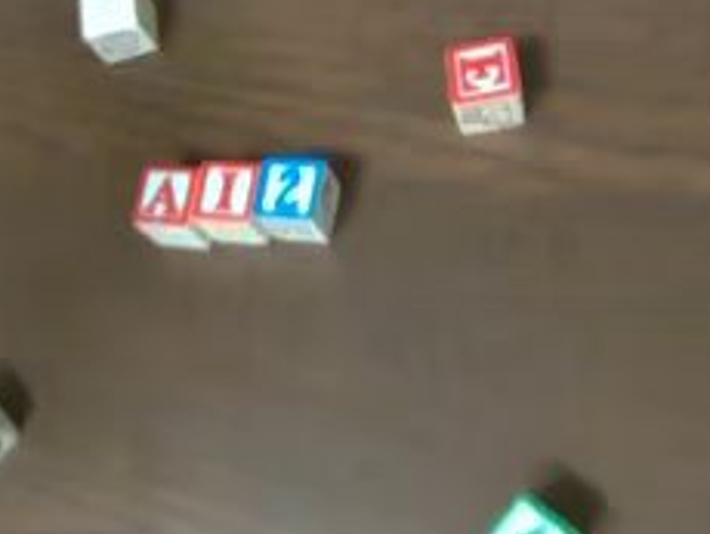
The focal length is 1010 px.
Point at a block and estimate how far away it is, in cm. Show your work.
Location: (486, 78)
Edge pixels: (477, 41), (493, 132)
Apparent span = sqrt((493 - 477)^2 + (132 - 41)^2) = 92 px
Real span ≈ 4.1 cm
Distance from the camera = focal length * real span / apparent span = 1010 * 4.1 / 92 = 45.0 cm
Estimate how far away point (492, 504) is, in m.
0.417
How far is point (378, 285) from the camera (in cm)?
45.9
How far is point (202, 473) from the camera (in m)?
0.459
